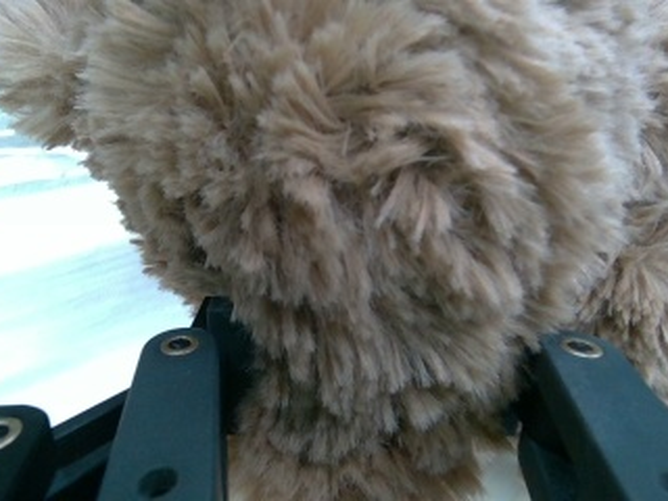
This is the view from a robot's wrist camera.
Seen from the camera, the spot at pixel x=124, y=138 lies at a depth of 7 cm.
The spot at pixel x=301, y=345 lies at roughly 7 cm from the camera.
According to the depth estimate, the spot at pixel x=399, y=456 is 8 cm from the camera.
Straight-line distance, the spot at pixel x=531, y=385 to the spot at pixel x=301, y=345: 4 cm.
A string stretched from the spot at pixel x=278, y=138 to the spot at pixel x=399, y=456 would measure 6 cm.
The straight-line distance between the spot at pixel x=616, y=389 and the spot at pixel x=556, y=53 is 5 cm.
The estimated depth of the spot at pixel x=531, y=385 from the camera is 8 cm.
